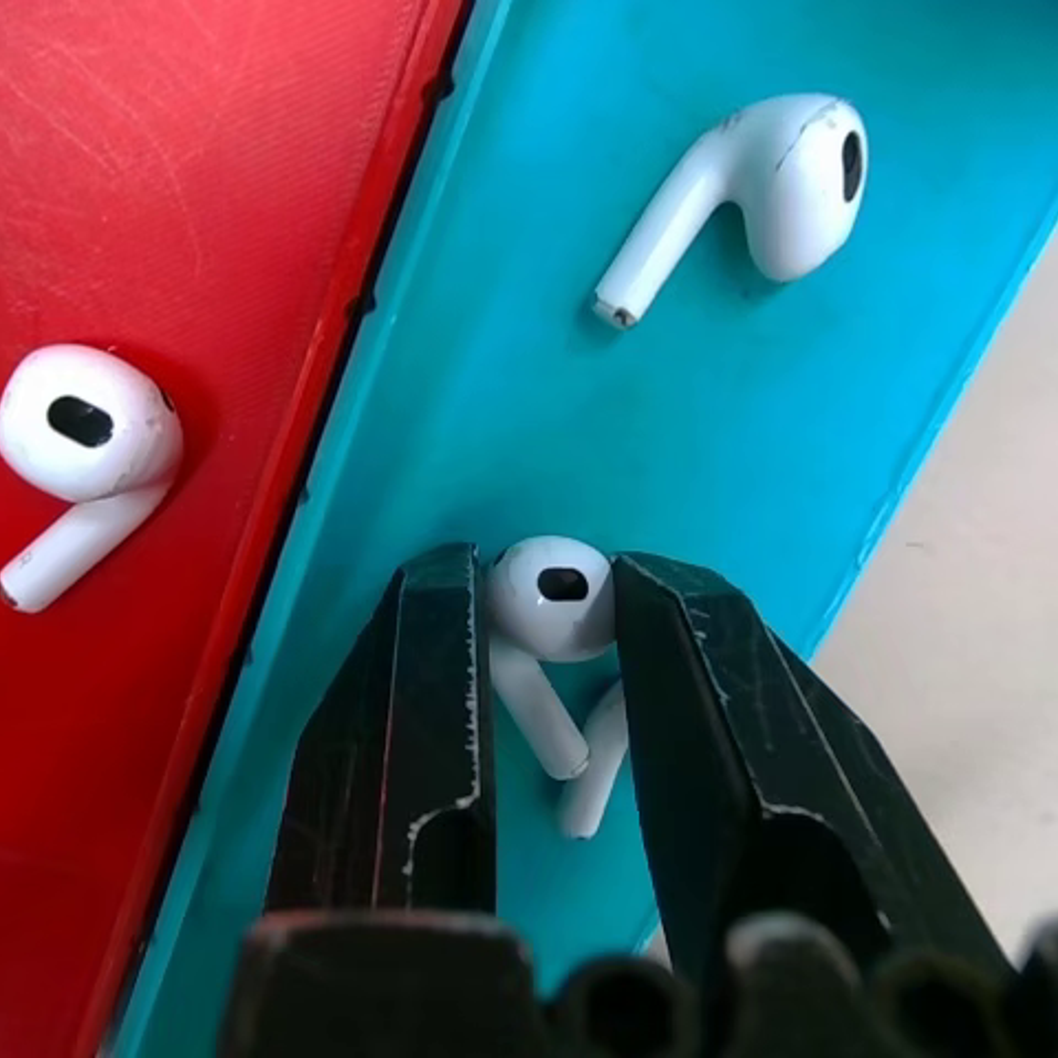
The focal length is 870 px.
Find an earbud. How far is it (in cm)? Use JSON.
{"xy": [84, 424], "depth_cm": 8.7}
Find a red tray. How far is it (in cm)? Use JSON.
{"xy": [157, 181], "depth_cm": 9.3}
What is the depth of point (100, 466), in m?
0.09
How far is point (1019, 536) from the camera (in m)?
0.13
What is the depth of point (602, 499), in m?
0.12
